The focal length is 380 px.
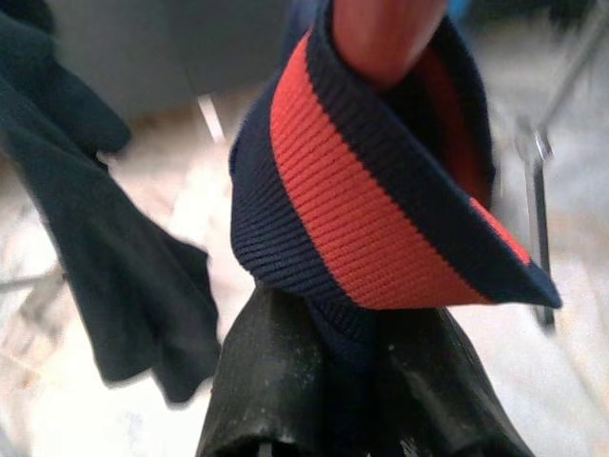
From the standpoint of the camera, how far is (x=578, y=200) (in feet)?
2.912

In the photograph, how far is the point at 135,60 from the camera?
0.865 m

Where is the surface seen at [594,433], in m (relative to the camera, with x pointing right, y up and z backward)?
(0.484, -0.340, -0.642)

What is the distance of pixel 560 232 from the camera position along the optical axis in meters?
0.852

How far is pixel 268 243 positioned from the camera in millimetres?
61

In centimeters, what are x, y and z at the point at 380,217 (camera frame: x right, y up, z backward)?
(1.0, 0.2, -5.3)

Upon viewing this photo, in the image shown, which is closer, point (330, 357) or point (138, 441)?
point (330, 357)

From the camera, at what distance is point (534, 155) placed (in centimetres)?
68.6

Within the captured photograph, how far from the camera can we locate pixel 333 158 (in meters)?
0.054

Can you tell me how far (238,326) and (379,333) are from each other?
0.078 ft

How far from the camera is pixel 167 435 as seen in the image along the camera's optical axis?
759 mm

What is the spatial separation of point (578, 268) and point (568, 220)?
121 mm

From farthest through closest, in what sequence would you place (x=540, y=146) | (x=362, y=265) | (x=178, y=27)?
(x=178, y=27) > (x=540, y=146) > (x=362, y=265)

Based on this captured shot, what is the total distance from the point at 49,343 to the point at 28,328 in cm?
8.3

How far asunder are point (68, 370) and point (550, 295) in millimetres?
1042

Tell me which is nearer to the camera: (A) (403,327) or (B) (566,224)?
(A) (403,327)

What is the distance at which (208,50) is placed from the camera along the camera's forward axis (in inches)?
35.19

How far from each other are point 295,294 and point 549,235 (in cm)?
96.2

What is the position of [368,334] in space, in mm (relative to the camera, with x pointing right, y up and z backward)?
(10, -17, -61)

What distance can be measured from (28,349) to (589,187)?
54.93 inches

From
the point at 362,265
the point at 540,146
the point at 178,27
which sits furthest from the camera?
the point at 178,27

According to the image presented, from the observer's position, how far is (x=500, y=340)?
747 millimetres

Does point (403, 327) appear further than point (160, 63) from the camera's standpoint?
No
